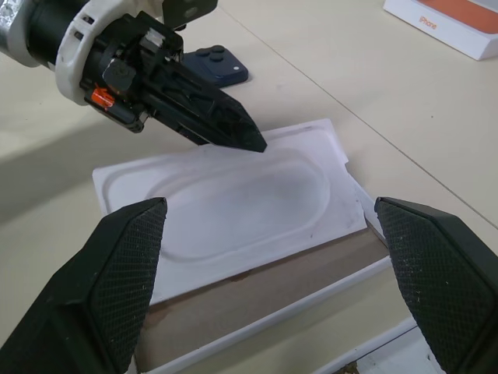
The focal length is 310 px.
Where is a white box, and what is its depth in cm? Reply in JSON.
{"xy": [478, 44], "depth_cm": 39.2}
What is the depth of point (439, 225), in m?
0.072
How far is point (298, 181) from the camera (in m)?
0.210
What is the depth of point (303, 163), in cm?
21.2
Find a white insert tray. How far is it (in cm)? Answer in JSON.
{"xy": [210, 183], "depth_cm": 19.4}
